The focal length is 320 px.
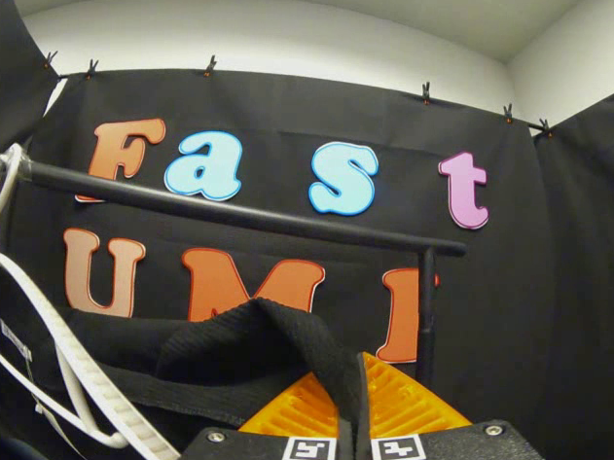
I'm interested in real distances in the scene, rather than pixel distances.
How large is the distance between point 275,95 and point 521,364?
127.0cm

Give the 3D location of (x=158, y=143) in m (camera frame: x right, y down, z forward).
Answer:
(-0.480, -0.296, 0.876)

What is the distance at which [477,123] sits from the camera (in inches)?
37.48

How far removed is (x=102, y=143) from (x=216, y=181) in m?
0.483

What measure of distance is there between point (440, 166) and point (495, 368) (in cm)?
73.9

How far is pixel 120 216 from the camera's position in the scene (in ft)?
2.883

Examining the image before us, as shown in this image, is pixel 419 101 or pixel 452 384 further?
pixel 419 101

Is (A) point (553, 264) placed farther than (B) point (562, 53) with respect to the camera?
No

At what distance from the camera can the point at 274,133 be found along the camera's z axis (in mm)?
896

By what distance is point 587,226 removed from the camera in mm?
738

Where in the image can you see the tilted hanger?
(33, 306)

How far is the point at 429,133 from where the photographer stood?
3.037 ft

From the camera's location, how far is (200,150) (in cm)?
88.3

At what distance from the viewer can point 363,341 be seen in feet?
2.504

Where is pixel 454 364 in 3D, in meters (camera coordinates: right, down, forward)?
(0.397, 0.441, 0.733)

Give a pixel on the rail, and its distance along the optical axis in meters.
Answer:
(207, 206), 0.216 meters

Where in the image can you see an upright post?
(428,306)

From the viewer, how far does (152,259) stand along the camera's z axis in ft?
2.782

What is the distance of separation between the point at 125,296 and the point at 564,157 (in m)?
1.638
